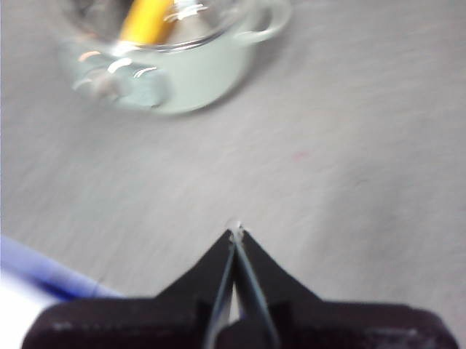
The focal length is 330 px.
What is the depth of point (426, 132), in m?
0.477
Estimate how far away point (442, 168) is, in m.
0.459
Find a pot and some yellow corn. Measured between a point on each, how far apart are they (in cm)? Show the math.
Pot: pixel (182, 72), depth: about 35.5 cm
Yellow corn: pixel (145, 19), depth: about 40.3 cm
Offset in the image plane: about 9.5 cm
Depth offset = 40.3 - 35.5 = 4.8 cm
Straight-line distance = sqrt(offset in the image plane^2 + depth offset^2) = sqrt(9.5^2 + 4.8^2) = 10.6 cm
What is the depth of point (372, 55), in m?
0.522
